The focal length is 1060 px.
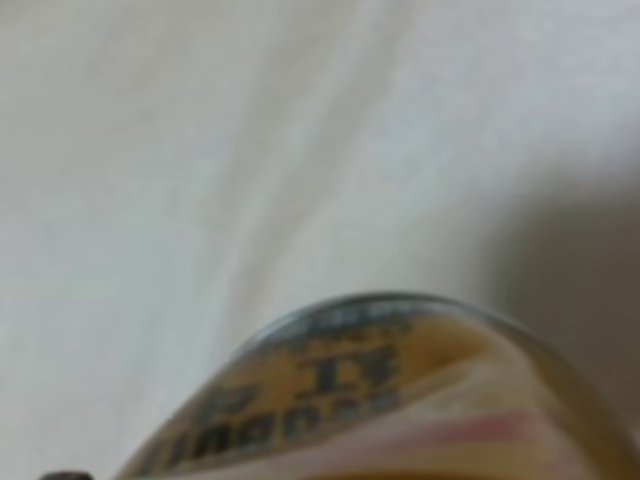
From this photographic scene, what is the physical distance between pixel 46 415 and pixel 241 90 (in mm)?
83

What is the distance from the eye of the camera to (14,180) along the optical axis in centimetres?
23.8

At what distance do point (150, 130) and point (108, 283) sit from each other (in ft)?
0.114

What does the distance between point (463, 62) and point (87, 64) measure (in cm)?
8.2

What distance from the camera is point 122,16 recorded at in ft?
0.759

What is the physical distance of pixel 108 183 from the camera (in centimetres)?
23.4

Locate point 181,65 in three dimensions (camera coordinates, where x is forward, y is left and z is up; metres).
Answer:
(0.227, 0.029, 0.036)

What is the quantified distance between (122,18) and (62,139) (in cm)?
2.9

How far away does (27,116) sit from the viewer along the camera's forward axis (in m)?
0.237

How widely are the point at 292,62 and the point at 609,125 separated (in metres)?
0.065

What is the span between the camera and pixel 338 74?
8.61 inches

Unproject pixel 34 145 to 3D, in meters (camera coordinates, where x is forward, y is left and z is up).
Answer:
(0.237, 0.062, 0.021)

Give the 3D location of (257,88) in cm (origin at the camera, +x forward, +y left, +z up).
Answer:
(22.4, 1.3, 3.1)

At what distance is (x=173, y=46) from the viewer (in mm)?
227

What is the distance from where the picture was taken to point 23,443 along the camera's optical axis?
0.773 feet

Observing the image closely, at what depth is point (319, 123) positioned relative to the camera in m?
0.222

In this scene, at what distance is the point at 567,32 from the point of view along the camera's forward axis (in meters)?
0.207

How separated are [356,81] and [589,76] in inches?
1.82
